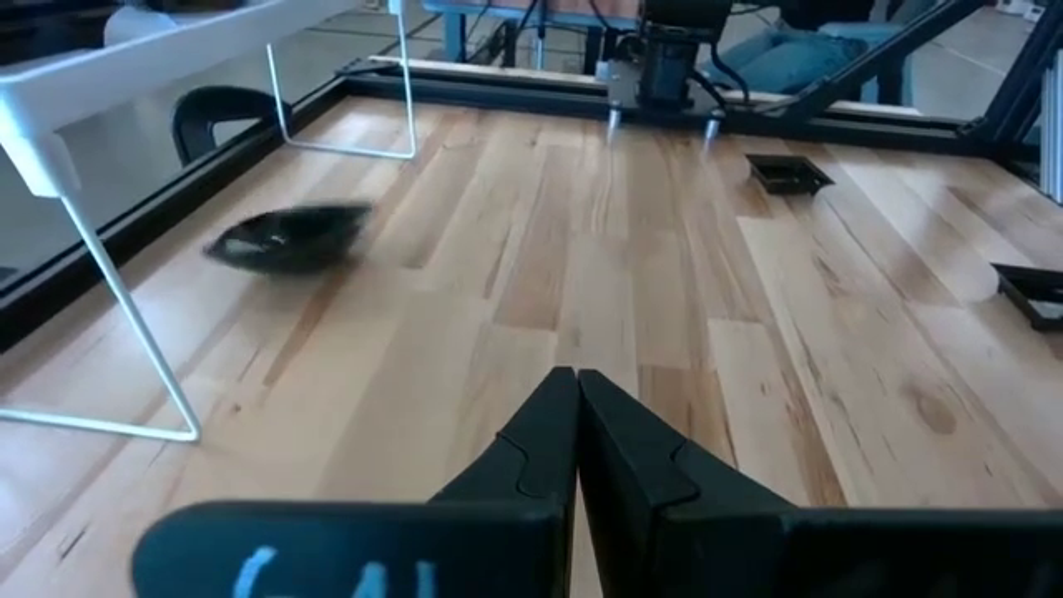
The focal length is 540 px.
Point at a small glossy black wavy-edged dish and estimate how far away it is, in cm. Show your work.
Location: (296, 240)
Opposite edges: (287, 209), (289, 272)
Size in pixels = sqrt((289 - 287)^2 + (272 - 209)^2) = 63 px
True size: about 4.0 cm
Depth = focal length * true size / size in pixels = 540 * 4.0 / 63 = 34.3 cm
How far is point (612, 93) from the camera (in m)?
0.612
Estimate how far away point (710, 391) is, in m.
0.286
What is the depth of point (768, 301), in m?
0.356
